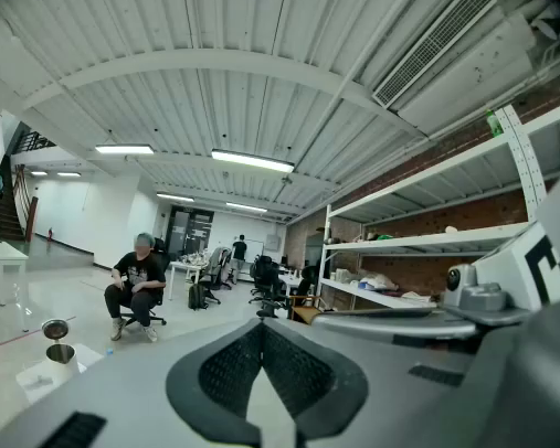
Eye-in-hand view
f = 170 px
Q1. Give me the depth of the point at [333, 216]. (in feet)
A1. around 6.9 feet

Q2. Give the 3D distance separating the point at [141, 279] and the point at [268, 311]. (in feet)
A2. around 5.1 feet

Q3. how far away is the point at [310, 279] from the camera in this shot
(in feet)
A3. around 6.7 feet

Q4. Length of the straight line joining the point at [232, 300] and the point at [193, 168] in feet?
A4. around 10.3 feet

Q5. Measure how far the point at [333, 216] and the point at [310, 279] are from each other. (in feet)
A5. around 2.8 feet

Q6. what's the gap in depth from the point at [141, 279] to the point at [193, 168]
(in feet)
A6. around 6.4 feet

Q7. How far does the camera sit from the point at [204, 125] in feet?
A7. around 6.7 feet

